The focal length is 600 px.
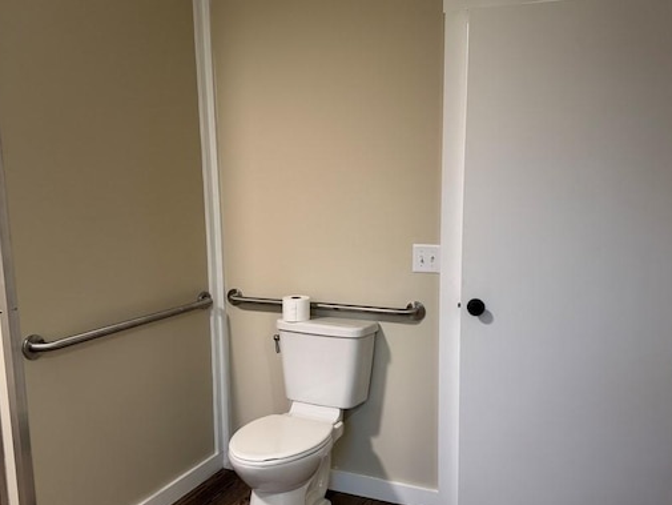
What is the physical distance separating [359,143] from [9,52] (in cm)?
117

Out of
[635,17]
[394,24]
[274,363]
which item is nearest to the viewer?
[635,17]

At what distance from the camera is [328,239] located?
2.42 m

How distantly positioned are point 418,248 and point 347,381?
0.58m

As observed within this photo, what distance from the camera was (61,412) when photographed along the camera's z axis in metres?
1.99

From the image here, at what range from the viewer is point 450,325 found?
2.23 meters

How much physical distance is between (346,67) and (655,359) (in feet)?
5.00

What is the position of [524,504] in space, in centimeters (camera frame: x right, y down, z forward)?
(71, 94, 217)

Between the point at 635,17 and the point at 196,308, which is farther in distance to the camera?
the point at 196,308

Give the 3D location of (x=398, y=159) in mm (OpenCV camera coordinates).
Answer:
(238, -352, 2264)

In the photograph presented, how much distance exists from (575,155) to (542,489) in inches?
47.6

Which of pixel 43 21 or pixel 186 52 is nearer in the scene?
pixel 43 21

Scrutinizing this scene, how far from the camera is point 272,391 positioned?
104 inches

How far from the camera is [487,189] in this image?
6.85 ft

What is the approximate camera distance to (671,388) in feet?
6.33

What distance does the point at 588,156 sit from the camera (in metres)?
1.95

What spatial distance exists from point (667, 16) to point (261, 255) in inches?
67.0

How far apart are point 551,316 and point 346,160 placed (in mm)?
968

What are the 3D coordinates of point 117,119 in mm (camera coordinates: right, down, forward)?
(-781, -476, 2195)

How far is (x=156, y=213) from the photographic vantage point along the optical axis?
2364 millimetres

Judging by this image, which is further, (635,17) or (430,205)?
(430,205)

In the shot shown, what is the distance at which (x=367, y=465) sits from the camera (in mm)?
2471

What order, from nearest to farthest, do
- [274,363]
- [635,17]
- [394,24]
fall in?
1. [635,17]
2. [394,24]
3. [274,363]
